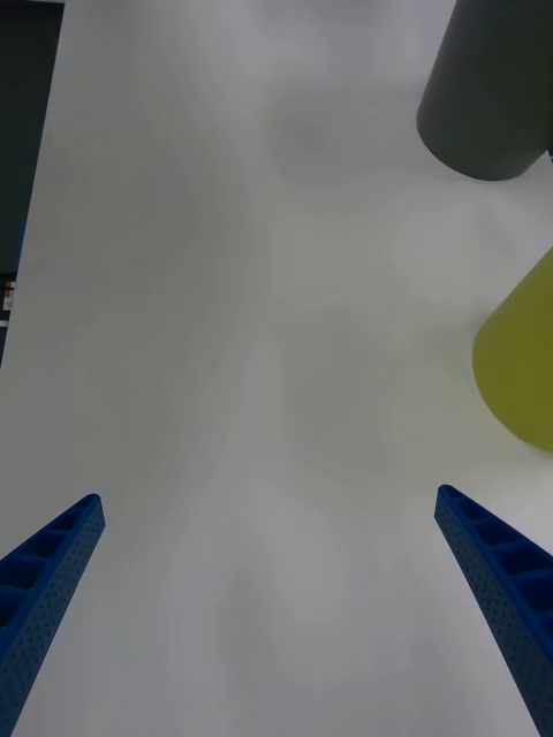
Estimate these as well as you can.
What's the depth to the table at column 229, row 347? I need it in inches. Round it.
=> 16
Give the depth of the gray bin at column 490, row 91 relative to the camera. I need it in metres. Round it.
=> 0.45
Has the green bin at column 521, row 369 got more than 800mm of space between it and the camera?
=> No
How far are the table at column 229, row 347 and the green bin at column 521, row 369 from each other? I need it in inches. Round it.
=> 10
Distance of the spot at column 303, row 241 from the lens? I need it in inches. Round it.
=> 18
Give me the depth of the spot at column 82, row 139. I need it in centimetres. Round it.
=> 49
